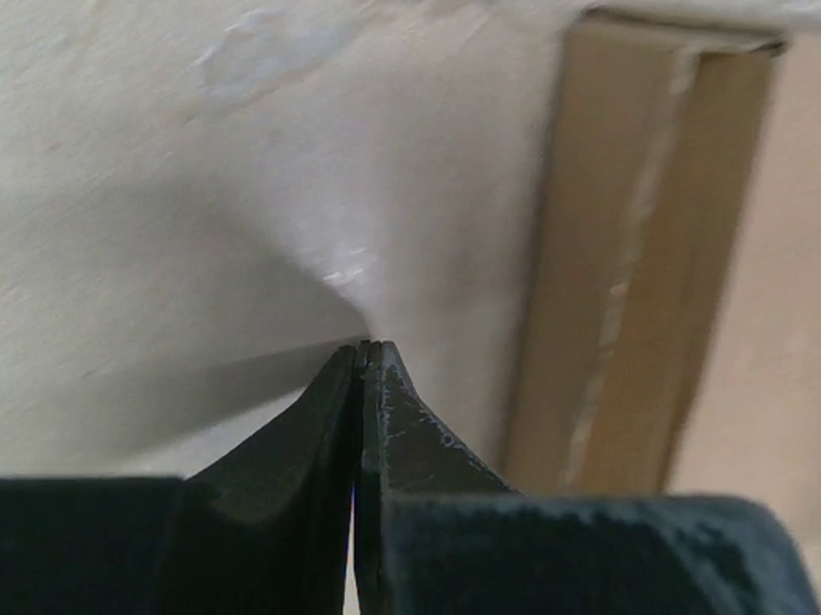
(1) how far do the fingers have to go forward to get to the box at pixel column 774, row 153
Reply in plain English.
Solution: The fingertips would draw even with the box at pixel column 774, row 153 after a forward move of 0.8 centimeters.
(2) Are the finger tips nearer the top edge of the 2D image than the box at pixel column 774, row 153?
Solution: No.
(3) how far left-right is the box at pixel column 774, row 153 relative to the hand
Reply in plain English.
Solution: To line the gripper up with the box at pixel column 774, row 153, it needs to move 7.1 centimeters right.
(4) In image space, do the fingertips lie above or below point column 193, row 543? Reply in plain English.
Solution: In the picture, the fingertips are above point column 193, row 543.
